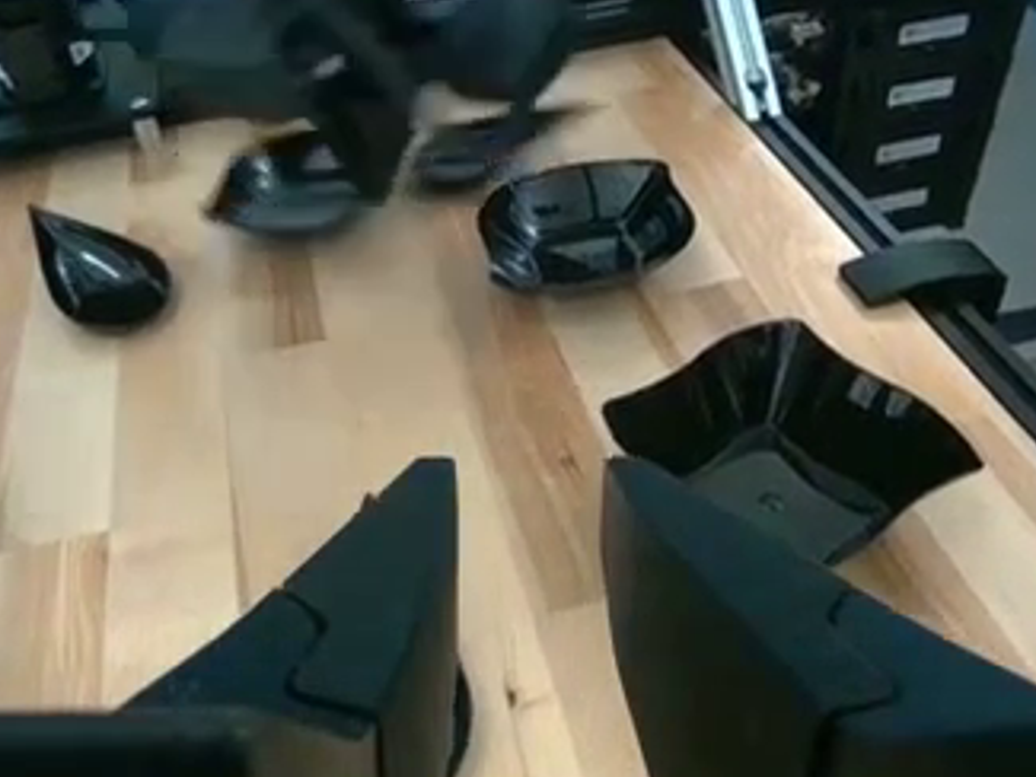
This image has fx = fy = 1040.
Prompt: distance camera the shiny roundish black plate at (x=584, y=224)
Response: 17.2 in.

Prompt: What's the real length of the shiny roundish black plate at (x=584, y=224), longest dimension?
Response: 3.5 in.

